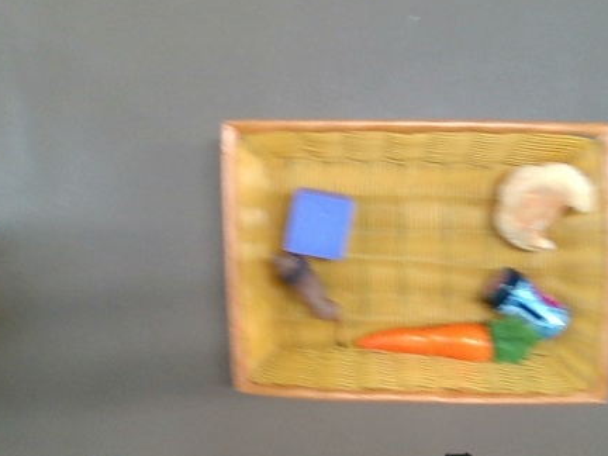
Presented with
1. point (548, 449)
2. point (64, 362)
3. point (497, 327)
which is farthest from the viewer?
point (64, 362)

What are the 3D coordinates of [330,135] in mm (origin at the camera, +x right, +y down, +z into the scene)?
(26, -88, 534)

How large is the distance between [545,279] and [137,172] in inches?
17.58

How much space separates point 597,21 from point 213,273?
18.64 inches

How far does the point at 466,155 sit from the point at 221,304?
0.989 feet

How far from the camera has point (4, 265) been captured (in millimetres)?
621

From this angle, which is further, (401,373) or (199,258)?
(199,258)

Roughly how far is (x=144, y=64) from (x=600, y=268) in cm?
50.8

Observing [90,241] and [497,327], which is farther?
[90,241]

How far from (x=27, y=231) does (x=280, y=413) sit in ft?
1.142

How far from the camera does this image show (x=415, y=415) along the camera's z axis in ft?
1.916

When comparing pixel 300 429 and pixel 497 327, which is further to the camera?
pixel 300 429

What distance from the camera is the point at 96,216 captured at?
1.994 ft

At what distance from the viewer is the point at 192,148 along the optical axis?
1.945 ft

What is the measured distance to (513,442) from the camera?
577 mm

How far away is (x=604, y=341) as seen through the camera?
1.681 feet

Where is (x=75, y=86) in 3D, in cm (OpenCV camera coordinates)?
(-24.5, -15.1, 60.1)

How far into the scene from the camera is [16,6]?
1.980 ft

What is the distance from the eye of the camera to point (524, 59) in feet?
1.828

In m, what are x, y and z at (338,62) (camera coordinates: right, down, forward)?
(0.036, -0.170, 0.574)

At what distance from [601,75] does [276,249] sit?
1.240 feet

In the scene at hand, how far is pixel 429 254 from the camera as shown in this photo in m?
0.568

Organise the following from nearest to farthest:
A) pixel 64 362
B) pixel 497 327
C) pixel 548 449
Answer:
pixel 497 327 → pixel 548 449 → pixel 64 362
